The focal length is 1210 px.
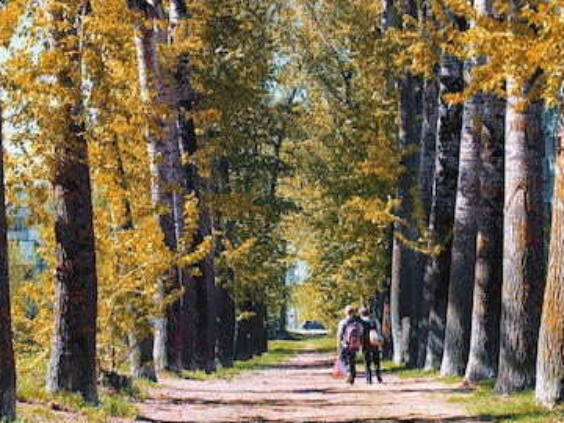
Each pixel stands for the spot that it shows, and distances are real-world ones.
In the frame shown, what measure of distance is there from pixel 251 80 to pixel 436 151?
7125 millimetres

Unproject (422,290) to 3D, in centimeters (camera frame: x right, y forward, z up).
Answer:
(382, 3295, -216)

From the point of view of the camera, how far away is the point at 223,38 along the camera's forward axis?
107 ft

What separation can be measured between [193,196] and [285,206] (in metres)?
21.4

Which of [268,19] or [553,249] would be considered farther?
[268,19]

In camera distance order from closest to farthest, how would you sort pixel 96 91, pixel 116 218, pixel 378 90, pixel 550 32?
pixel 550 32, pixel 96 91, pixel 116 218, pixel 378 90

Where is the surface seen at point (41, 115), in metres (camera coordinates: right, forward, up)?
(-3.17, 16.09, 1.27)

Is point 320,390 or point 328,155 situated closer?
point 320,390

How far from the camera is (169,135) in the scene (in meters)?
26.1

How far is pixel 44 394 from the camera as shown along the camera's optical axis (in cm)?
1638

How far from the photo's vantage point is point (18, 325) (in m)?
19.3

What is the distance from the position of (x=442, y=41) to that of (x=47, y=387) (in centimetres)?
736

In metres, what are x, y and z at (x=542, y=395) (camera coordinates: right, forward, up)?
(3.40, 15.72, -2.40)

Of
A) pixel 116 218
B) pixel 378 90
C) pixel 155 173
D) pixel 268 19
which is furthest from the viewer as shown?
pixel 268 19

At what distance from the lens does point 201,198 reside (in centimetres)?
3199

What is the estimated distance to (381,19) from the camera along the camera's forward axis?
3648 cm

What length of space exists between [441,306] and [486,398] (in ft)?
32.0

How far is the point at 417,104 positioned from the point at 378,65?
636 centimetres

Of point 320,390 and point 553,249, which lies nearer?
point 553,249

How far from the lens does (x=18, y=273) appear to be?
2130 inches

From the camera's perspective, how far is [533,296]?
57.9 ft

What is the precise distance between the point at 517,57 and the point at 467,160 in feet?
31.9

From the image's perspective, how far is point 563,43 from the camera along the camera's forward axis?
1315 cm
